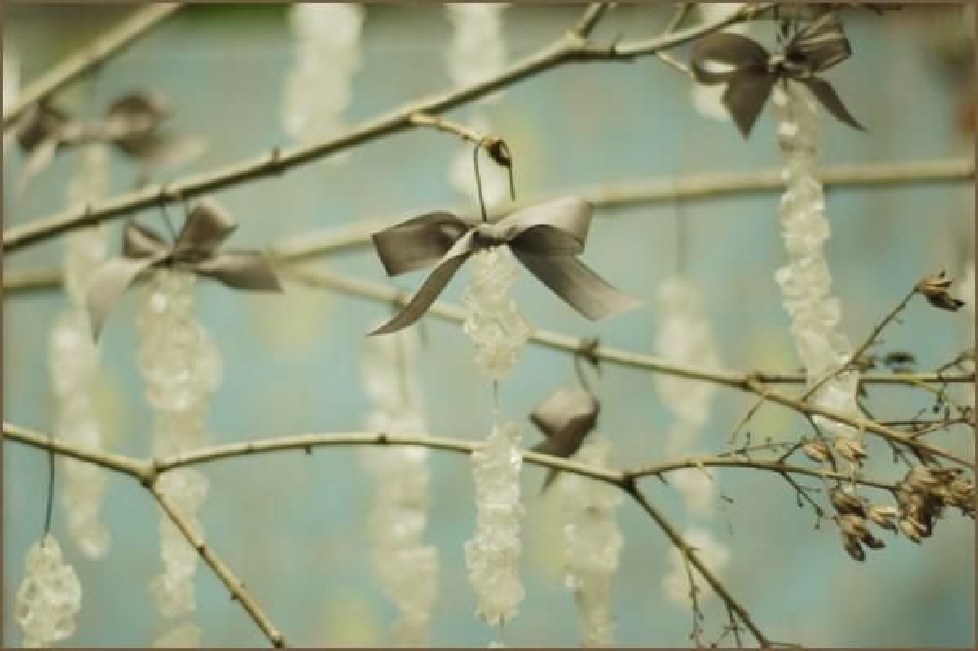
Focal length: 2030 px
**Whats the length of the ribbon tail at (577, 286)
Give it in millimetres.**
41 mm

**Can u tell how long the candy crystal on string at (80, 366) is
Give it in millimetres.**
165 mm

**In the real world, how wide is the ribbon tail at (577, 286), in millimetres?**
13 mm

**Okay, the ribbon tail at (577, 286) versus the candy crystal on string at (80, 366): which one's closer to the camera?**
The ribbon tail

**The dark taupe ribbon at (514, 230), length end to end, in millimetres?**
82 mm

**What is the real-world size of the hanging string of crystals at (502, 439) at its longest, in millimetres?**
147 mm

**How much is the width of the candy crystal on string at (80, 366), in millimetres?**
19 mm

